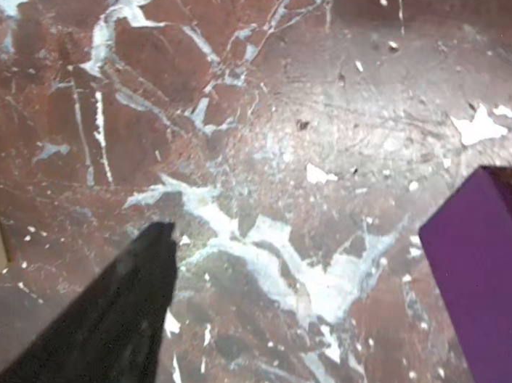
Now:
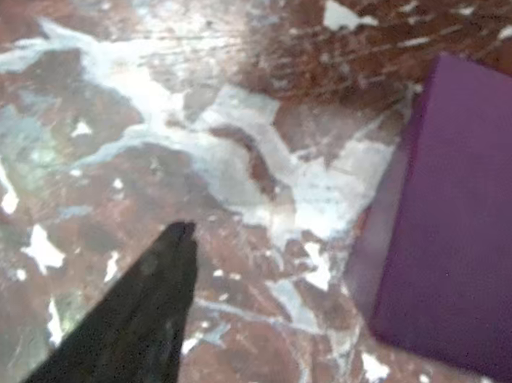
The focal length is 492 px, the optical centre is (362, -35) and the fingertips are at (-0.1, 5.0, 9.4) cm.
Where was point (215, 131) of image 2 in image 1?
[257, 244]
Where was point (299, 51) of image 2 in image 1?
[297, 195]
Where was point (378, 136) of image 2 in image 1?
[351, 251]
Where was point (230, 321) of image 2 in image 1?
out of view
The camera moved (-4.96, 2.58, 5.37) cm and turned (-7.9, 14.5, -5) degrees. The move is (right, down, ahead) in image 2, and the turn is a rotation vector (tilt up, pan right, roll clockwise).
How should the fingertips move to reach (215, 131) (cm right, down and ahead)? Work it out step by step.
Match in image 1: (257, 244)
Lens distortion: small
Corrected for the turn = (257, 244) rotated by (7.9, -14.5, 5) degrees = (106, 166)
Parallax in x = 106 - 215 = -109 px
Pixels from centre = 106 - 362 = -256 px
Depth = (focal length * move right - pixels from centre * move ahead) / parallax = (492 * (-4.96) - (-256) * 5.37) / (-109) = (-2440.32 - (-1374.72)) / (-109) = -1065.6 / (-109) = 9.8 cm
Right of the camera ~ -2.9 cm
Down from the camera ~ 3.1 cm
From the fingertips = (right, down, depth) - fingertips = (-2.9, 3.1, 9.8) - (-0.1, 5.0, 9.4) = (-2.8, -1.9, 0.4) cm
If I closed now, would that point be between the fingertips? maybe
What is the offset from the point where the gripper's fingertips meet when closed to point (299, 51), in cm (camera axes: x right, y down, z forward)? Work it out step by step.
Match in image 1: (297, 195)
Lens distortion: small
Corrected for the turn = (297, 195) rotated by (7.9, -14.5, 5) degrees = (152, 118)
Parallax in x = 152 - 299 = -147 px
Pixels from centre = 152 - 362 = -210 px
Depth = (focal length * move right - pixels from centre * move ahead) / parallax = (492 * (-4.96) - (-210) * 5.37) / (-147) = (-2440.32 - (-1127.7)) / (-147) = -1312.62 / (-147) = 8.9 cm
Right of the camera = (x - centre x) * depth / focal length = (299 - 362) * 8.9 / 492 = -1.1 cm
Down from the camera = (y - centre y) * depth / focal length = (51 - (-35)) * 8.9 / 492 = 1.6 cm
From the fingertips = (right, down, depth) - fingertips = (-1.1, 1.6, 8.9) - (-0.1, 5.0, 9.4) = (-1.0, -3.4, -0.5) cm
If I closed now, would that point be between the fingertips? no
